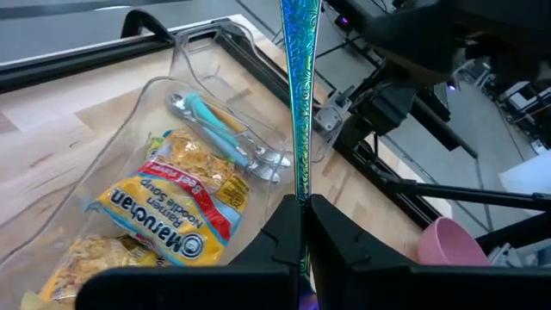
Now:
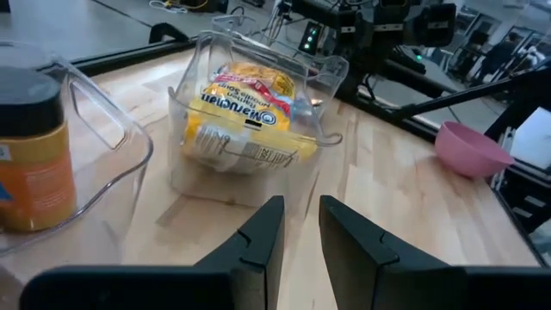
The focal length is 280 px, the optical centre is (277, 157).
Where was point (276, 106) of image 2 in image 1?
[211, 225]
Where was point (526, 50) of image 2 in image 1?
out of view
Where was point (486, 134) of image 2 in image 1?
[478, 241]
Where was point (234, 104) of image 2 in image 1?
[151, 219]
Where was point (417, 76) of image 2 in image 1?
[439, 122]
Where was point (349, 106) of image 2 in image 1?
[341, 160]
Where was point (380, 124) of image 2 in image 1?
[368, 193]
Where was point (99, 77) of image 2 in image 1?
[13, 97]
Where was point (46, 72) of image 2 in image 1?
out of view
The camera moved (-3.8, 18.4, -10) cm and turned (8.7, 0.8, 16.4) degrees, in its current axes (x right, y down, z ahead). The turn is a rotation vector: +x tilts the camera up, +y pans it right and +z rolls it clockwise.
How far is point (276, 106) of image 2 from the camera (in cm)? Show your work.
Same point in image 1: (211, 225)
Lens distortion: small
With the camera's turn undone = (211, 225) rotated by (-8.7, -0.8, -16.4) degrees = (233, 290)
Disparity in y = 290 - 106 = 184 px
Pixels from centre = 290 - 157 = 133 px
Depth = (focal length * move down - pixels from centre * move ahead) / disparity = (280 * 18.4 - 133 * (-10)) / 184 = (5152 - (-1330)) / 184 = 6482 / 184 = 35.2 cm
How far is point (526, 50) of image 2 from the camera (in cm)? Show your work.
Same point in image 1: out of view, so can't triangulate
Depth: about 423.8 cm
